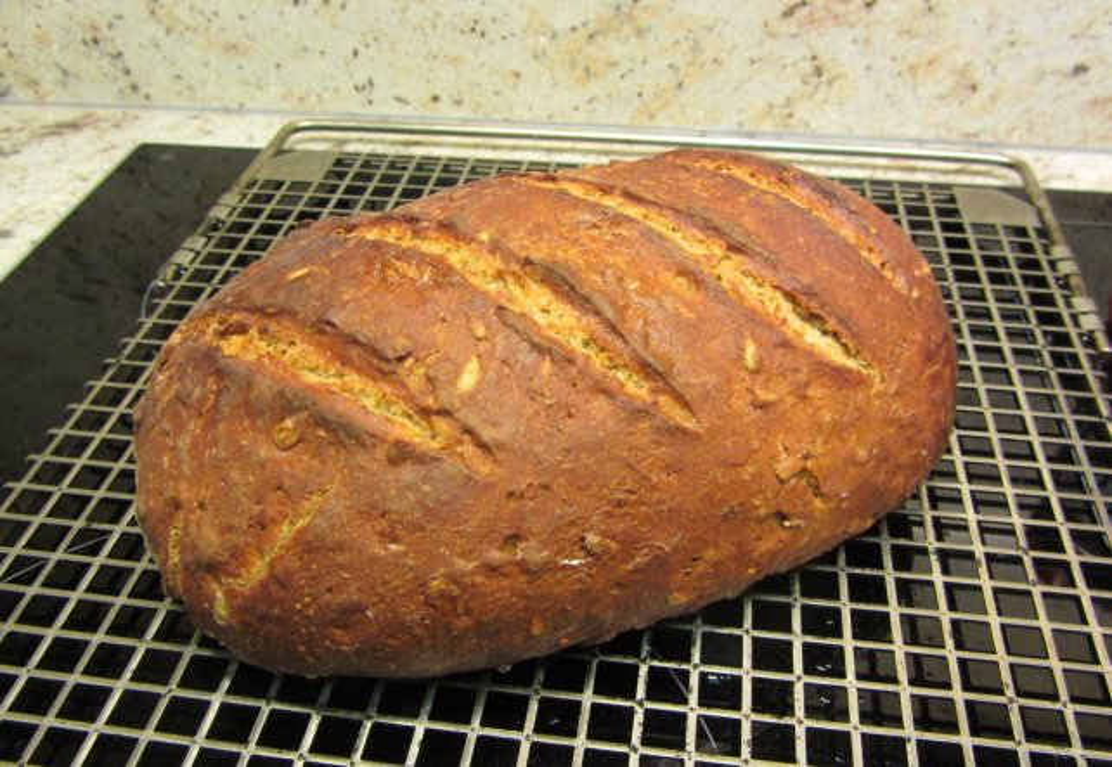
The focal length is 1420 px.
Q: Find the true width of the crusty bread loaf seen at (537, 414).
A: roughly 15.7 cm
Q: Length of the crusty bread loaf seen at (537, 414)?
A: Somewhere around 28.0 cm.
Q: depth from camera for the crusty bread loaf seen at (537, 414)
A: 46.6 cm.
